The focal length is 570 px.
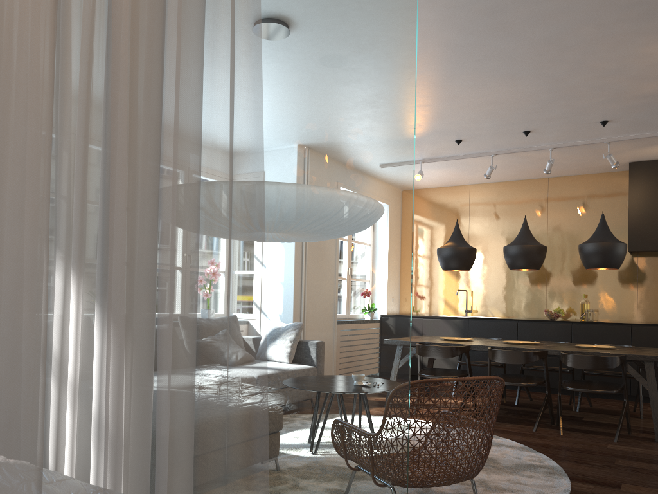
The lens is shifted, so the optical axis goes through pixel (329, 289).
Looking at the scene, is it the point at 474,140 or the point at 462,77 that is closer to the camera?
the point at 462,77

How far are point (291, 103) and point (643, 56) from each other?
10.1 feet

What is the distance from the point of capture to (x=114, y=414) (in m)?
0.83

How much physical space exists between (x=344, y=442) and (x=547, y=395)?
356cm

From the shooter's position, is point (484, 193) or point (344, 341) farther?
point (484, 193)

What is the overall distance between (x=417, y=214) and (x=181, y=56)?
7863 millimetres

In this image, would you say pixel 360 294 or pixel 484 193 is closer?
pixel 360 294

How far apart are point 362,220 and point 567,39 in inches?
105

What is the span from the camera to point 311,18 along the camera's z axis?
2.06 m

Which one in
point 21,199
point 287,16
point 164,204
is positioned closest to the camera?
point 21,199

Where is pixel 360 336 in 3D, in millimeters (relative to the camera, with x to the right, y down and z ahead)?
(105, 159, 1921)

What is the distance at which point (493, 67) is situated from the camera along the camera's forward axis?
4154mm

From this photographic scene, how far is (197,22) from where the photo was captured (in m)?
0.97

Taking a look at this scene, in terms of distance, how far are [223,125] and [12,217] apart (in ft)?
1.50

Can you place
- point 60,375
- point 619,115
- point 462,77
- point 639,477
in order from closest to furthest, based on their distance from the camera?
point 60,375 < point 639,477 < point 462,77 < point 619,115

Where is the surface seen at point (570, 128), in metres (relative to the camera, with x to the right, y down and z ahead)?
(2.35, -1.57, 5.53)

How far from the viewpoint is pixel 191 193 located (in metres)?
0.95

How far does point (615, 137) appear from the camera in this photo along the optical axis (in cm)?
578

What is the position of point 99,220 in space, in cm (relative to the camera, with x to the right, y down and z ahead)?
(-34, -10, 85)

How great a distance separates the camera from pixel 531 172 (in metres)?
7.38

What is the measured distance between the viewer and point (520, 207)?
7820 mm

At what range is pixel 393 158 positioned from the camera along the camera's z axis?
1877 mm

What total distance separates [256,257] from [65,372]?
0.42 meters
